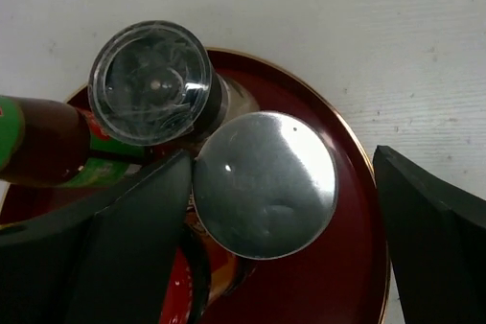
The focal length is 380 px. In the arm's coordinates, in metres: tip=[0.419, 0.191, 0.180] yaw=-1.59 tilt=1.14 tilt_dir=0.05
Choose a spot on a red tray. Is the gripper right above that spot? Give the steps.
Red tray: pixel (328, 289)
Going straight down, the gripper lands at: (282, 156)
Gap right in the image ~ 0.006 m
Gap up in the image ~ -0.076 m
Image right, in the arm's axes = (cos(yaw), sin(yaw)) = (cos(-1.59), sin(-1.59)) = (-0.019, -1.000)
Image up, in the arm's axes = (-sin(yaw), cos(yaw)) = (1.000, -0.019)
Move = gap right * image right + gap up * image up = 0.006 * (-0.019, -1.000) + (-0.076) * (1.000, -0.019) = (-0.076, -0.005) m
Goal = tip + move = (0.419, 0.191) + (-0.076, -0.005) = (0.343, 0.186) m
Length of the move = sqrt((-0.076)**2 + (-0.005)**2) = 0.076 m
Lined up (within 0.02 m)? 0.076 >= 0.02, so no
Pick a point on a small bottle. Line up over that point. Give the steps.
Small bottle: pixel (45, 143)
Going straight down, the gripper lands at: (282, 156)
Gap right in the image ~ -0.134 m
Gap up in the image ~ 0.015 m
Image right, in the arm's axes = (cos(yaw), sin(yaw)) = (cos(-1.59), sin(-1.59)) = (-0.019, -1.000)
Image up, in the arm's axes = (-sin(yaw), cos(yaw)) = (1.000, -0.019)
Move = gap right * image right + gap up * image up = -0.134 * (-0.019, -1.000) + 0.015 * (1.000, -0.019) = (0.018, 0.134) m
Goal = tip + move = (0.419, 0.191) + (0.018, 0.134) = (0.437, 0.325) m
Length of the move = sqrt(0.018**2 + 0.134**2) = 0.135 m
Already lined up (within 0.02 m)? 0.135 >= 0.02, so no
